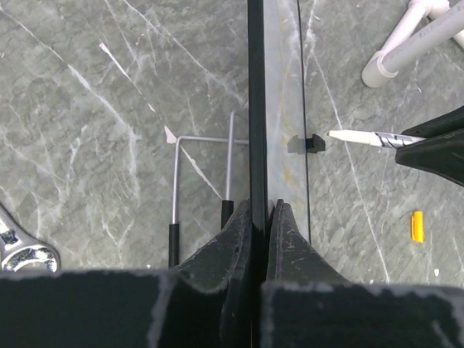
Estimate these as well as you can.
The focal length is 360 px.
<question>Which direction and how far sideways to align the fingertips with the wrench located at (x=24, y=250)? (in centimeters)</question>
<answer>Left: 22.6 cm.</answer>
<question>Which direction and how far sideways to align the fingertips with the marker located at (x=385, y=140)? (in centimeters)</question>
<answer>Right: 7.5 cm.</answer>
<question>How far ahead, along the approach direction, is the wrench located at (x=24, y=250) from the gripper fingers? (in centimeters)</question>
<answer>About 6.0 cm.</answer>
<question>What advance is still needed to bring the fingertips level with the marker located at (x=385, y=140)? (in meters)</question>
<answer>About 0.089 m.</answer>
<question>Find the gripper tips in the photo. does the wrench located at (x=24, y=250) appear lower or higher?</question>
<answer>Lower.</answer>
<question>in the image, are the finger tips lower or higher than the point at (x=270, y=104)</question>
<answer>Lower.</answer>
